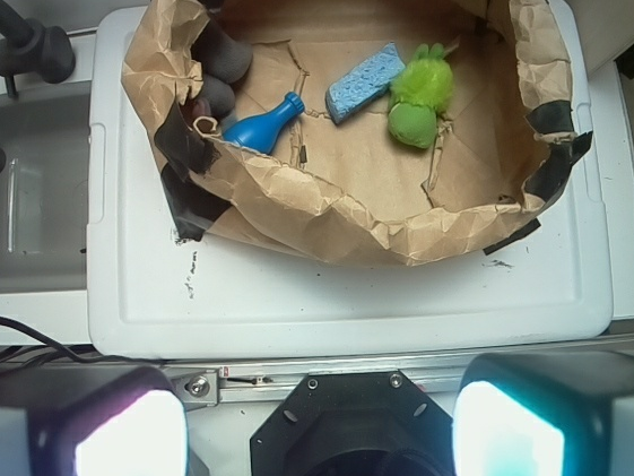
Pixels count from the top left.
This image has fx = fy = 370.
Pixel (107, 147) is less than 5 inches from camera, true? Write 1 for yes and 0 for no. 0
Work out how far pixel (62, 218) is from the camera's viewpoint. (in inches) 11.8 inches
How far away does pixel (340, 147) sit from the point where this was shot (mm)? 301 millimetres
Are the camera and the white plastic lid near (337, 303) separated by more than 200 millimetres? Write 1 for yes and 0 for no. 1
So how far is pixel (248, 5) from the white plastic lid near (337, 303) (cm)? 24.3 centimetres
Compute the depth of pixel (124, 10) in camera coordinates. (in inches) 11.9 inches
